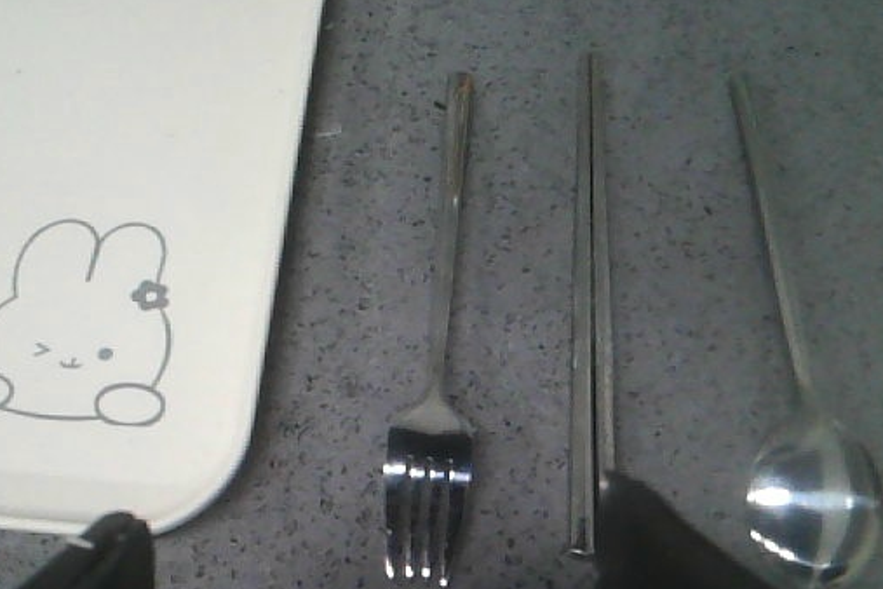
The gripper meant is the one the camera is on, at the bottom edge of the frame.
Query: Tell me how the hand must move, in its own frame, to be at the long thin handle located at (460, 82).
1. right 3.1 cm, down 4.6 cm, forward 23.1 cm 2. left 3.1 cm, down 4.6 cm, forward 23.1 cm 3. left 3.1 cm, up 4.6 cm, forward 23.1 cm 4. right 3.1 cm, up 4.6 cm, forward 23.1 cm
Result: 4
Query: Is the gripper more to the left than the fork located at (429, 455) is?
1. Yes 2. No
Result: 1
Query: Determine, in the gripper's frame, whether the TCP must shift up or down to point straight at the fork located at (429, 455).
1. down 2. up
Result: 1
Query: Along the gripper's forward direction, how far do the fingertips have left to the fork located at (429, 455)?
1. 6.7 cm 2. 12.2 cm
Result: 2
